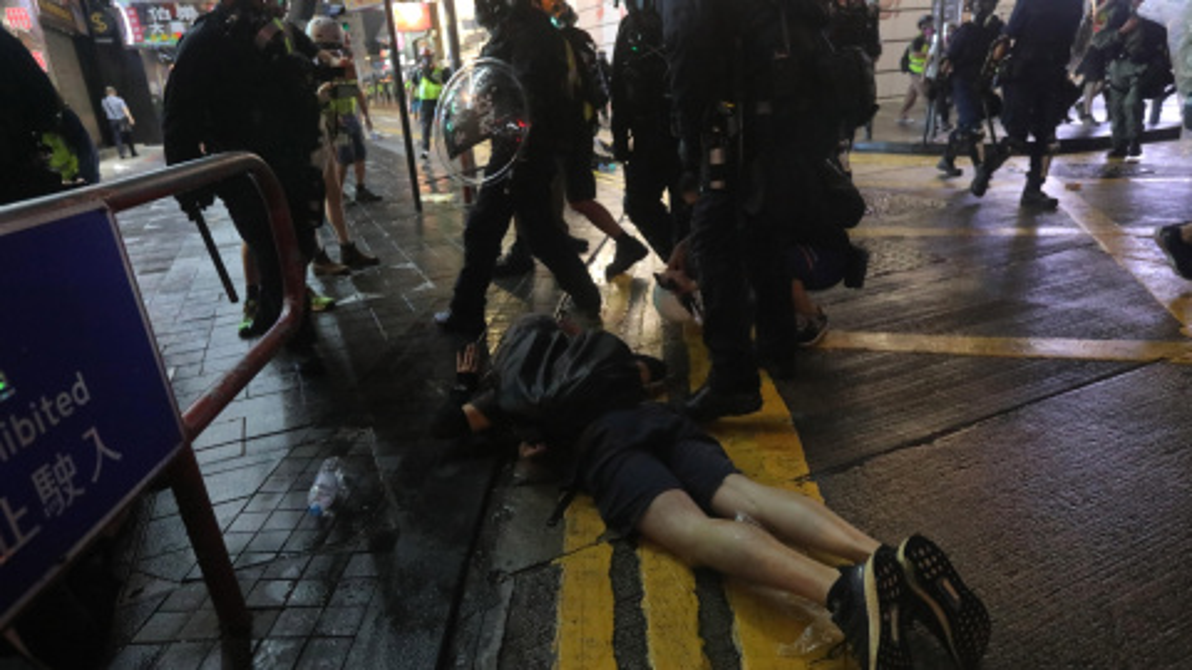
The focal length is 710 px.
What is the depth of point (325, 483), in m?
2.625
